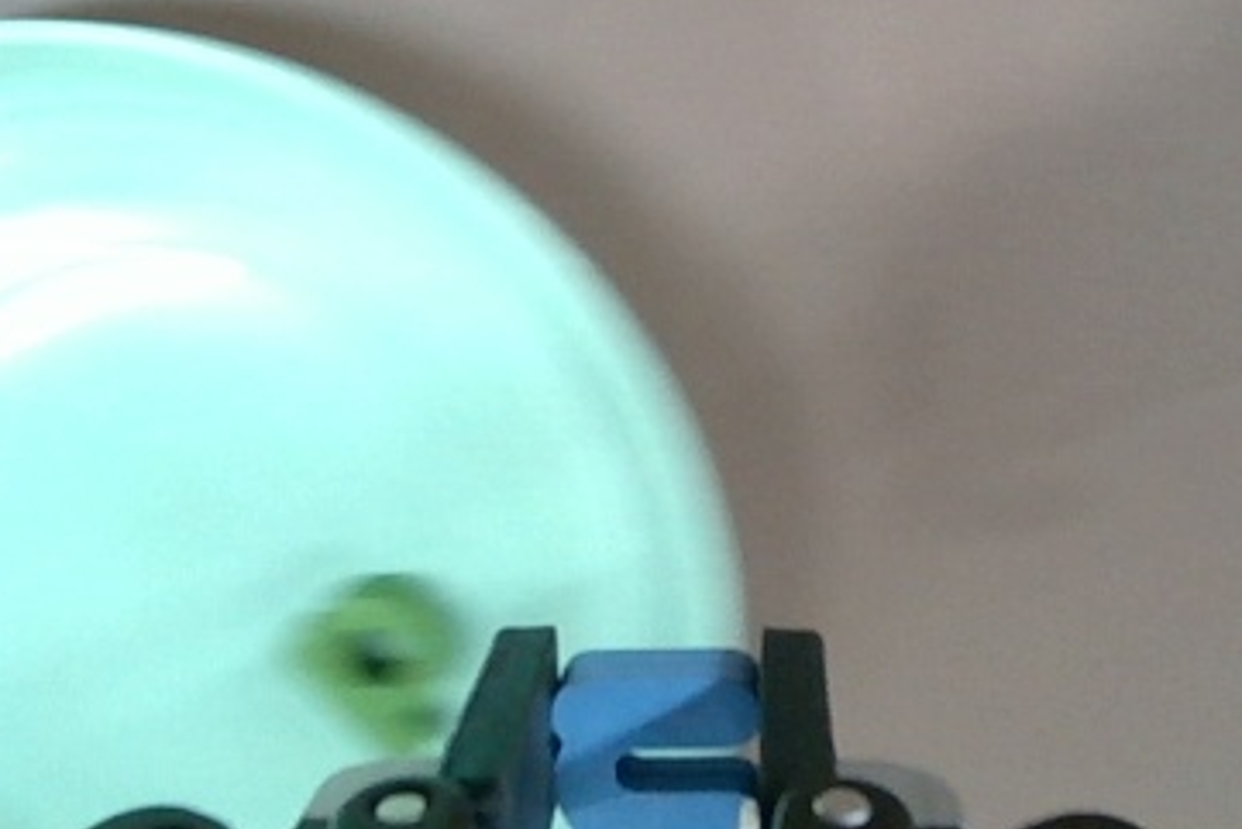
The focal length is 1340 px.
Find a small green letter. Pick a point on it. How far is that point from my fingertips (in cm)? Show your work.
Where the fingertips would meet: at (653, 756), depth ≈ 16.4 cm
Small green letter: at (376, 638), depth ≈ 23.2 cm
Ahead = object depth - fingertip depth = 23.2 - 16.4 = 6.8 cm
Right of the fingertips ≈ -5.3 cm
Down from the fingertips ≈ 0.5 cm
Total distance = √(ahead² + right² + down²) = √(6.8² + (-5.3)² + 0.5²) = 8.6 cm
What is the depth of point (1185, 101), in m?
0.223
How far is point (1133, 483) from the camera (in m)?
0.238
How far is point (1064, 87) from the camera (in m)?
0.222
